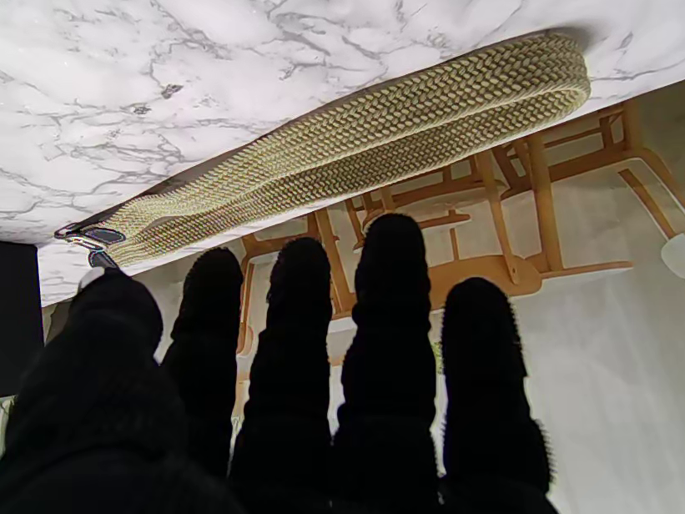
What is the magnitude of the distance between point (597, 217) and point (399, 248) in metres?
0.539

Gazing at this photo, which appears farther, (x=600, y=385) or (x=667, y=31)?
(x=600, y=385)

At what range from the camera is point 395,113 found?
28.2 cm

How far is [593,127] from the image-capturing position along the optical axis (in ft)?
1.986

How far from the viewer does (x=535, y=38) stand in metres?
0.268

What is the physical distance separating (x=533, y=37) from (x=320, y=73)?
0.387 ft

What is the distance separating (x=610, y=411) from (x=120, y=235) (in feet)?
1.784

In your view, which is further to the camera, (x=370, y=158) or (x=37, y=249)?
(x=37, y=249)

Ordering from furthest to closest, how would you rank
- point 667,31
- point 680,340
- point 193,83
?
point 680,340 > point 667,31 > point 193,83

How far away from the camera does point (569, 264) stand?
585 mm

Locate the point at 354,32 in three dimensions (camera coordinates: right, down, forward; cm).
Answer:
(0.5, -11.0, 22.7)

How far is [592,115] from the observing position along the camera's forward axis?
0.606m

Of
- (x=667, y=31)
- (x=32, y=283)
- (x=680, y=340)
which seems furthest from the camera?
(x=680, y=340)

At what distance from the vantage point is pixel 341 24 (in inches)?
8.63

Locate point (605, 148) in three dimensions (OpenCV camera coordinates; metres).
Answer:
(0.311, -0.130, 0.601)

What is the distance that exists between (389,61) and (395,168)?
4.41 inches

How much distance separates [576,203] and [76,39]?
1.880 ft

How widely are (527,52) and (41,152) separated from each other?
0.954 ft

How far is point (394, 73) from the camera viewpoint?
0.275m

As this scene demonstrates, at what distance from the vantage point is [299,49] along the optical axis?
229 millimetres

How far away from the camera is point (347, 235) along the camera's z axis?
0.661 meters

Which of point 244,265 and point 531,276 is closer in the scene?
point 531,276

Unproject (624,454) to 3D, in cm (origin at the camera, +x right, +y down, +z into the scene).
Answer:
(29.2, 20.8, 52.4)
